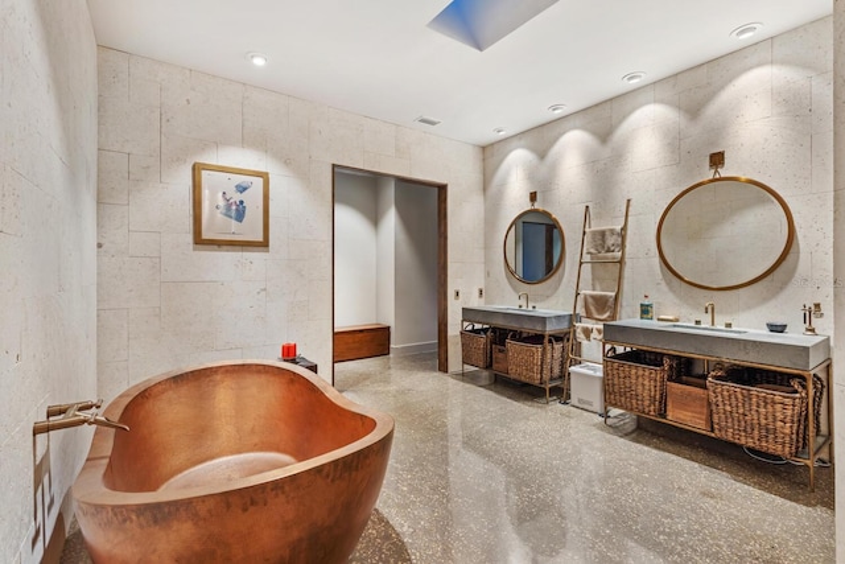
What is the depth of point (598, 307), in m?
3.688
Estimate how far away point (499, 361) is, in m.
4.262
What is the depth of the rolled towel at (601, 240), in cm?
370.7
